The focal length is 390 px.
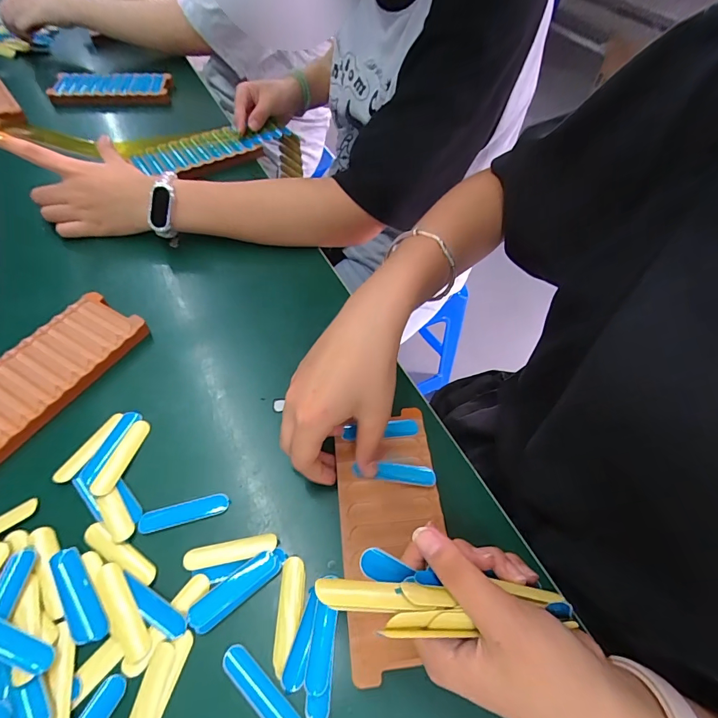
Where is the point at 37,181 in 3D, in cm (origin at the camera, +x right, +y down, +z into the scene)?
(-38.6, -21.3, 46.7)

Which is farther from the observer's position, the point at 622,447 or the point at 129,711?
the point at 622,447

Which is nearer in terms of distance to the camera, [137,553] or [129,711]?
[129,711]

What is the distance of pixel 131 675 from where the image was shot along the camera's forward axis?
23.6 centimetres

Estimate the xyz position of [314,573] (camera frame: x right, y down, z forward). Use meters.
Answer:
(-0.031, 0.151, 0.274)

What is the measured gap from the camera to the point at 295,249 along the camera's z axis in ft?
1.491

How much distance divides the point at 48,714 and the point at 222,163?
0.553 m

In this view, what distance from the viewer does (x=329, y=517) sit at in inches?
11.70

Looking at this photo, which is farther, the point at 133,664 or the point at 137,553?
the point at 137,553

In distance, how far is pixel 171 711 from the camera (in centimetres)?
22.9

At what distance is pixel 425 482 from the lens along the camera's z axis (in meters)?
0.296

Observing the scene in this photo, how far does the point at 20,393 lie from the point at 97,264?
171 mm

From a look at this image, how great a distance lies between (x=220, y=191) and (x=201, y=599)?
15.10 inches

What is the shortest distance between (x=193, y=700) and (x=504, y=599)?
0.196 meters

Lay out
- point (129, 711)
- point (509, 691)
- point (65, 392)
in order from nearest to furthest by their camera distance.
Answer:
point (509, 691), point (129, 711), point (65, 392)

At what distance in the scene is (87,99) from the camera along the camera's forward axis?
1.940 feet

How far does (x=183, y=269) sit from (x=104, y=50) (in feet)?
1.927

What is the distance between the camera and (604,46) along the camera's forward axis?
1877 mm

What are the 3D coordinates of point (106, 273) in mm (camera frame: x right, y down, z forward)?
(-274, -93, 423)

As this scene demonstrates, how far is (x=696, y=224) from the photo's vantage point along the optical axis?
0.254 meters

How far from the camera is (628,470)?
27.7 centimetres

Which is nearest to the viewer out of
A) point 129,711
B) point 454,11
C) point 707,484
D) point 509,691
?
point 509,691

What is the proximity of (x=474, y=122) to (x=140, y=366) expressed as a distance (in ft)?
1.383
